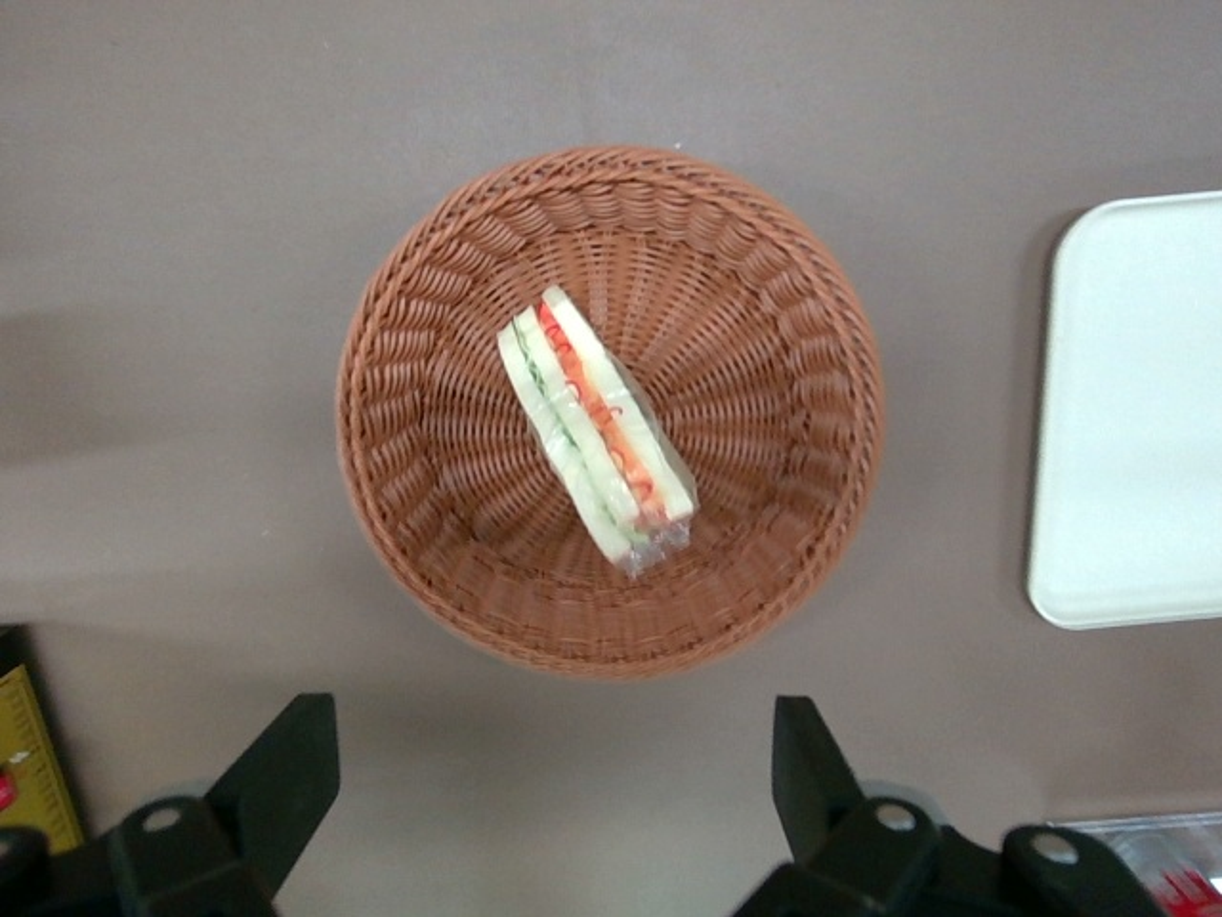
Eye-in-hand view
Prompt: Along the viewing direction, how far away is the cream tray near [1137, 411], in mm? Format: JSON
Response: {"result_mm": 451}

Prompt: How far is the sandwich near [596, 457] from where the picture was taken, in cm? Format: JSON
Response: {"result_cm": 34.9}

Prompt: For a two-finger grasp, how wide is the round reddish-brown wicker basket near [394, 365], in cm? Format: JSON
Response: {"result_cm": 28.9}

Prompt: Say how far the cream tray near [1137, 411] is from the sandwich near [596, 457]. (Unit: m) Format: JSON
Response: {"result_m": 0.346}

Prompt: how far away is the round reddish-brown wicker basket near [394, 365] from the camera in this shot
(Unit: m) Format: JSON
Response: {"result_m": 0.403}

